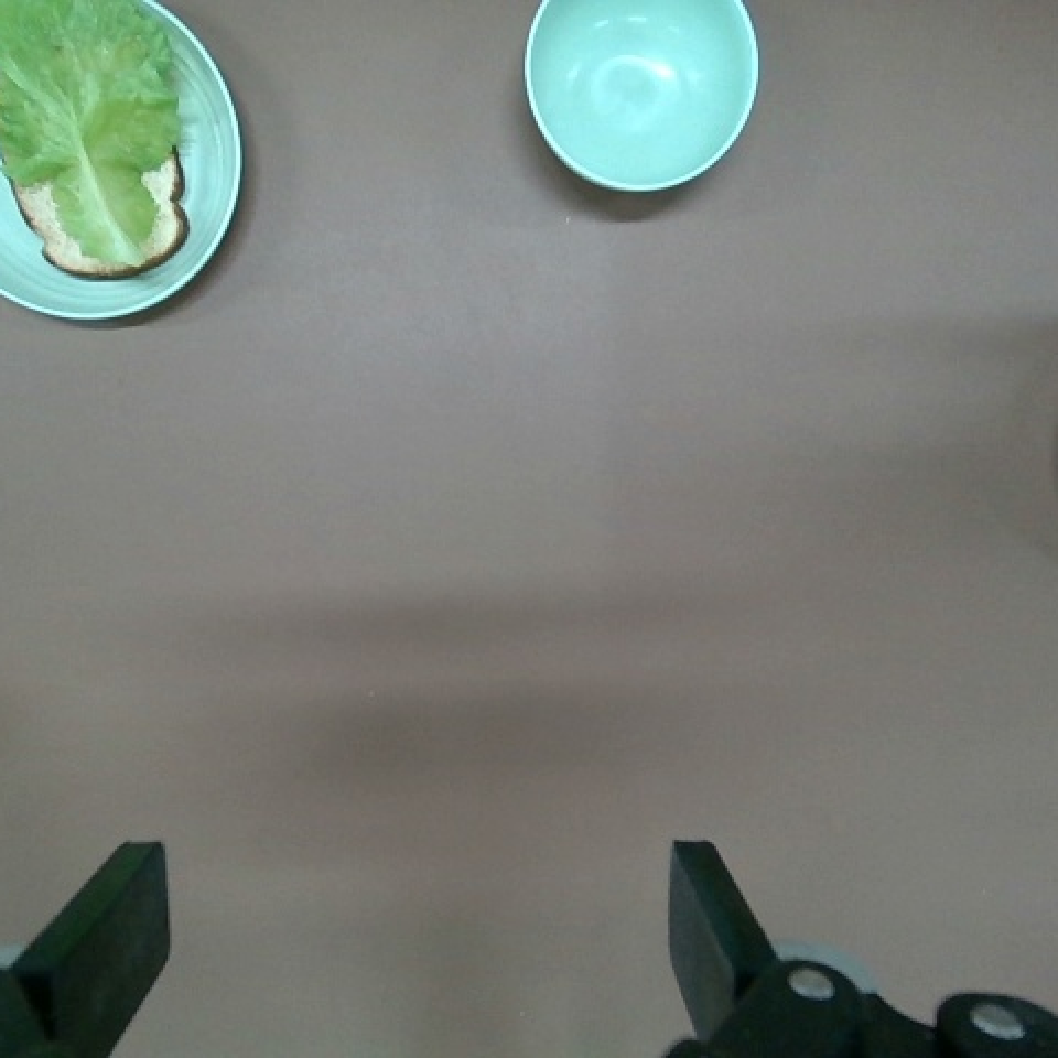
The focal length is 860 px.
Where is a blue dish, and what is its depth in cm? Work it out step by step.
Position in the image: (640, 87)
Endpoints: (527, 95), (754, 95)
Apparent size = 754 − 527 = 227 px
Actual size ≈ 13.2 cm
Distance from the camera = focal length × actual size / apparent size = 860 × 13.2 / 227 = 50.0 cm
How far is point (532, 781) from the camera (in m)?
0.606
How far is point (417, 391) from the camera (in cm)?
56.4
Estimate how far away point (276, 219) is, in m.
0.548
